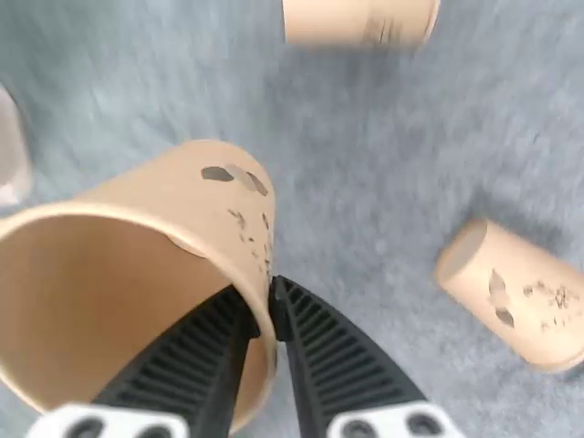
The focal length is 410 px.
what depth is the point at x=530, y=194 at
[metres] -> 0.310 m
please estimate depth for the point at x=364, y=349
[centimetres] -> 9.7 cm
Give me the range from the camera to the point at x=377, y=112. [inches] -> 11.5 in
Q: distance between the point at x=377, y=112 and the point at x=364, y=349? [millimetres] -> 225 mm
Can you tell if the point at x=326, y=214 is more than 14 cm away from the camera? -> Yes
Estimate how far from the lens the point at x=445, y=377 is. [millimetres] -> 309 mm
